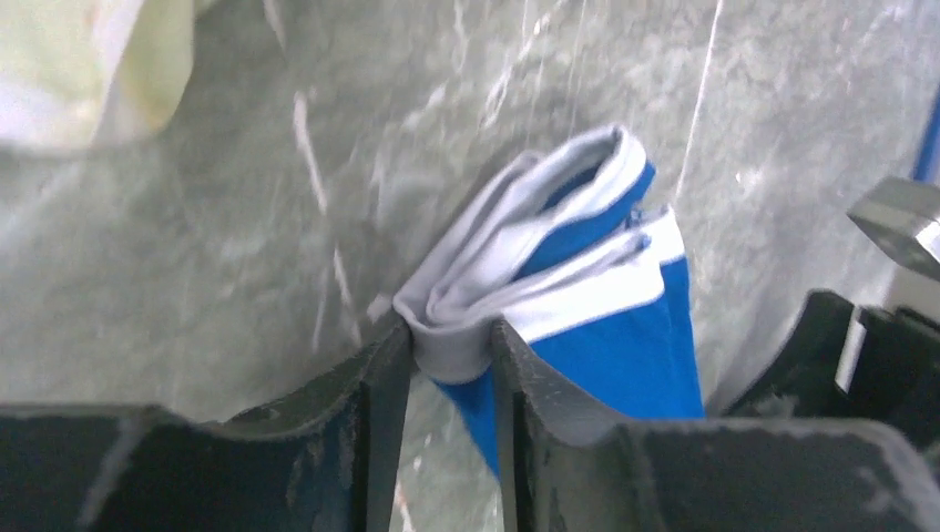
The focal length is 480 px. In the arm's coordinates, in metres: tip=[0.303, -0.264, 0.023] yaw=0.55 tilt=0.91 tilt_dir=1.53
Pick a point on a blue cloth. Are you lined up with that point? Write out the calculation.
Blue cloth: at (624, 355)
Spot straight below the gripper: (449, 325)
Gap right in the image ≈ 0.077 m
Gap up in the image ≈ -0.022 m
Image right, in the arm's axes = (cos(yaw), sin(yaw)) = (cos(0.55), sin(0.55)) = (0.853, 0.523)
Image up, in the arm's axes = (-sin(yaw), cos(yaw)) = (-0.523, 0.853)
Move = gap right × image right + gap up × image up = 0.077 × (0.853, 0.523) + (-0.022) × (-0.523, 0.853) = (0.077, 0.022) m
Target = tip + move = (0.303, -0.264) + (0.077, 0.022) = (0.380, -0.242) m
Length of the move = √(0.077² + 0.022²) = 0.080 m
Lined up (within 0.02 m)? 0.080 ≥ 0.02, so no
